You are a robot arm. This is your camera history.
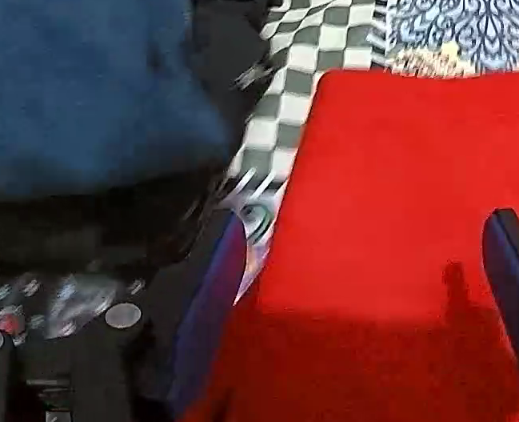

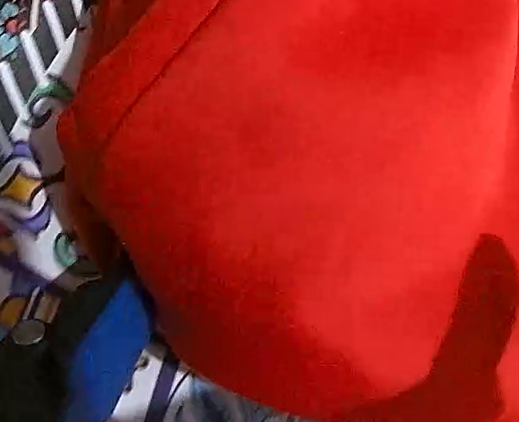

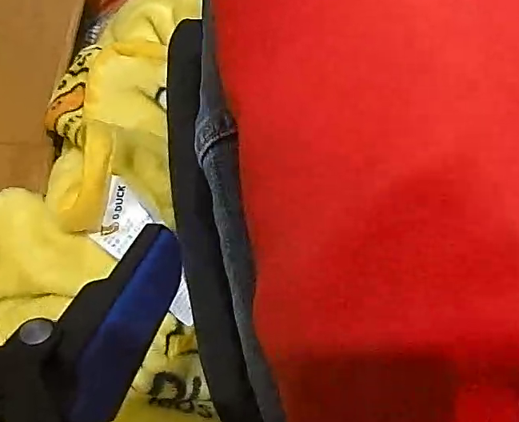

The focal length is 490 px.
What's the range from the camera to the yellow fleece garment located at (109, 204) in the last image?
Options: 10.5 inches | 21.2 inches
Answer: 10.5 inches
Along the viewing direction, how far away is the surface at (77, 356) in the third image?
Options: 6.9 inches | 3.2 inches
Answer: 3.2 inches
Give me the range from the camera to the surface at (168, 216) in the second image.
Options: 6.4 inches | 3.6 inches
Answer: 3.6 inches
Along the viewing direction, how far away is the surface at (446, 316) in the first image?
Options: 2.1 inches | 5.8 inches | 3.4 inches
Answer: 5.8 inches
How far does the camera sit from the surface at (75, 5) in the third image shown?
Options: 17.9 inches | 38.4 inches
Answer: 17.9 inches
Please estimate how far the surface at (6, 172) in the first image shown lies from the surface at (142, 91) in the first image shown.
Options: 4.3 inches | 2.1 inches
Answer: 2.1 inches
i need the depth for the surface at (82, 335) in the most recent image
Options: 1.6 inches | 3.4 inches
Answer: 3.4 inches
